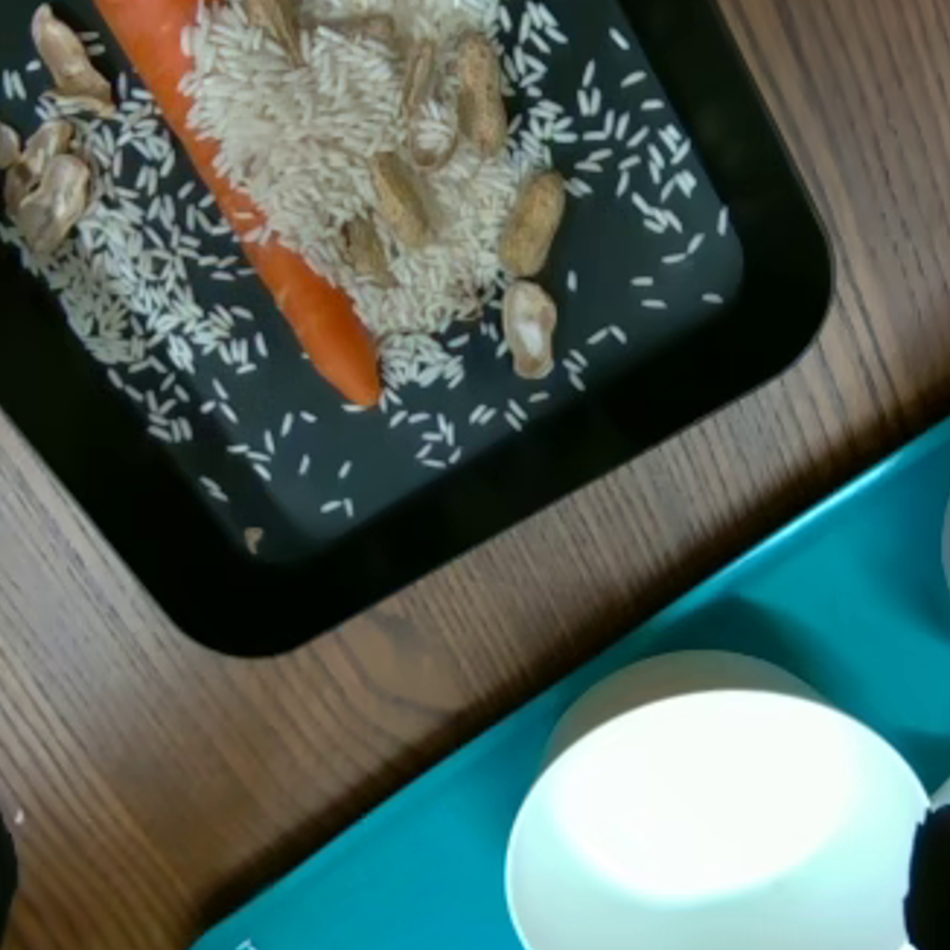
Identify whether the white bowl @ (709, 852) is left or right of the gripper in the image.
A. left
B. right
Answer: B. right
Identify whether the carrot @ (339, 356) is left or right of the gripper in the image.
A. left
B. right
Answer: A. left
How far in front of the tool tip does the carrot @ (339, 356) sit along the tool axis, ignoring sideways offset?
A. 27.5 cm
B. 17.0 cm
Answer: B. 17.0 cm
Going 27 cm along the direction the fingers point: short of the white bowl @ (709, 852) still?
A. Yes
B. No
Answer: B. No
